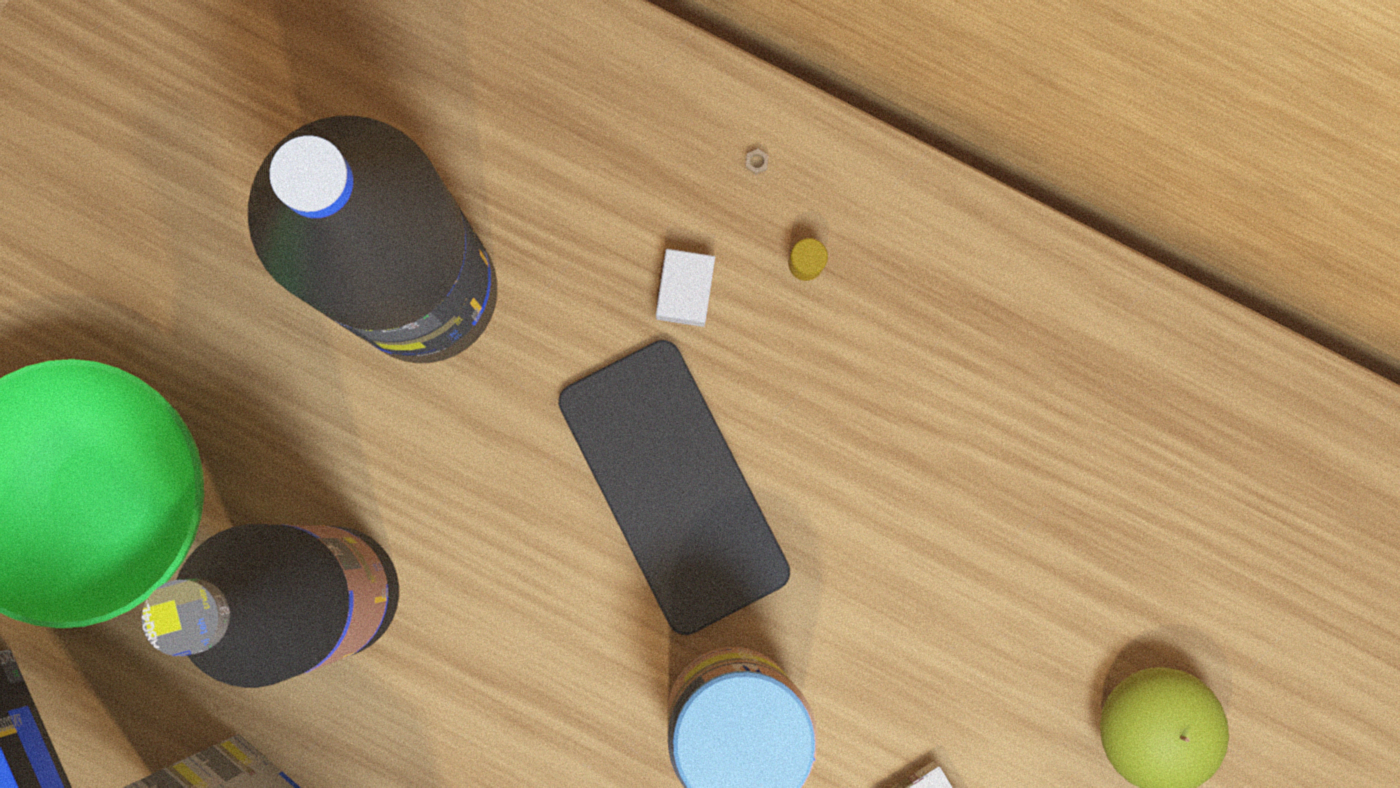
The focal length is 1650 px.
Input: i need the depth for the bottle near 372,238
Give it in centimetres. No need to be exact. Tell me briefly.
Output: About 70 cm.
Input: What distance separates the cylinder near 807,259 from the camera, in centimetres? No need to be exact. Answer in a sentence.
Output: The camera is 95 cm from the cylinder near 807,259.
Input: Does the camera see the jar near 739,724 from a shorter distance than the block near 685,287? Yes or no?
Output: yes
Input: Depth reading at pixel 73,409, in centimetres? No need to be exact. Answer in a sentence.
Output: The camera is 94 cm from pixel 73,409.
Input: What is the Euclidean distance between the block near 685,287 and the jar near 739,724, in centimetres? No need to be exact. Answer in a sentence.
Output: That's roughly 27 cm.
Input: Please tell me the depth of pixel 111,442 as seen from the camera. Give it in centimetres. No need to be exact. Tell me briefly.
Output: Approximately 95 cm.
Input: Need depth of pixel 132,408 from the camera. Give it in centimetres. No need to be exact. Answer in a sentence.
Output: The camera is 94 cm from pixel 132,408.
